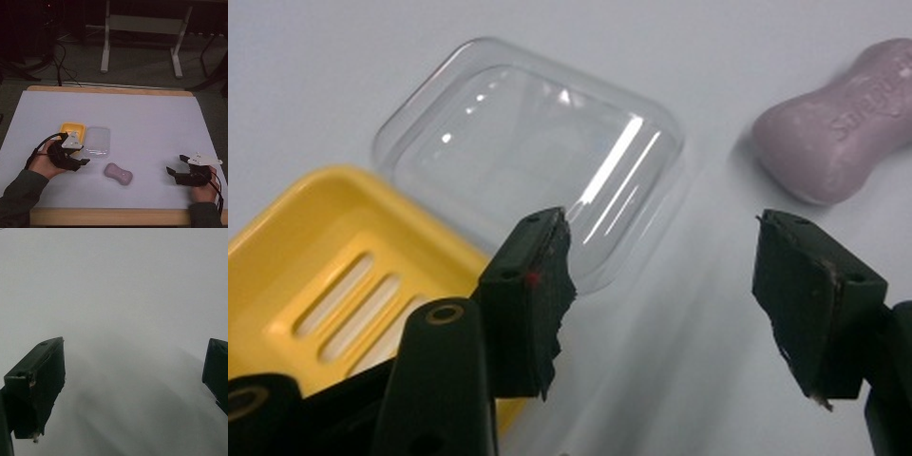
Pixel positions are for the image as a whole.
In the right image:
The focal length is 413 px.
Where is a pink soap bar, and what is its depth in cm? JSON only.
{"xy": [861, 116], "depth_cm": 16.0}
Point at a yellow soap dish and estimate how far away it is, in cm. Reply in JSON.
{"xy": [327, 276], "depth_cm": 17.3}
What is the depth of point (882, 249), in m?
0.170
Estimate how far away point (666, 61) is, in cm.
21.9
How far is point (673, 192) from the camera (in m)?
0.187
